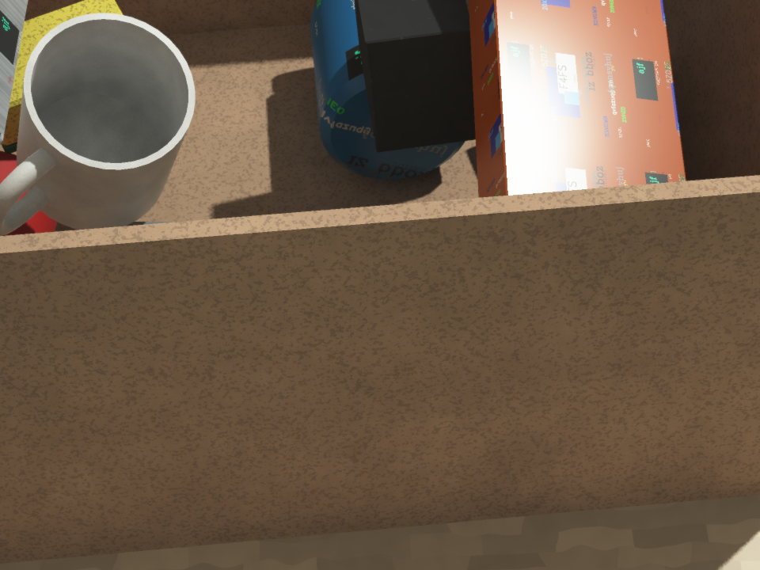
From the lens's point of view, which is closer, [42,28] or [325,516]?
[325,516]

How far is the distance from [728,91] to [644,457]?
0.206 meters

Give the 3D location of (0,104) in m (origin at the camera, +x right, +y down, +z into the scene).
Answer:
(-0.182, -0.086, 0.650)

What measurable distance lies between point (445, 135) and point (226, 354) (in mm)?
202

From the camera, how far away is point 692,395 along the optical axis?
0.606 meters

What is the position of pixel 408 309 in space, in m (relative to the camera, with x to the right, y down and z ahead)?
(0.011, 0.010, 0.541)

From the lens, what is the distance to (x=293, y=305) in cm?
53.3

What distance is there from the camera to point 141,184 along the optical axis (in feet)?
2.015

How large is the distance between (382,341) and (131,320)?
10.2cm

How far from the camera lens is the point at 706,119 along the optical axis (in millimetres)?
758

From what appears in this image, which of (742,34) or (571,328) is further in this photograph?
(742,34)

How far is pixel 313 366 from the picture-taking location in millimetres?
564

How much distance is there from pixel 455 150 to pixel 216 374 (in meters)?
0.290

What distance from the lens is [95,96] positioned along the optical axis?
0.679 m

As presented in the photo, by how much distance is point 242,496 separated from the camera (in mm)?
635

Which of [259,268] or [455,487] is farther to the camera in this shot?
[455,487]

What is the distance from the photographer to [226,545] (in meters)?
0.664

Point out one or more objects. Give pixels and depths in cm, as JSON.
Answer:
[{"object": "box", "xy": [416, 71], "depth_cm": 66.7}]
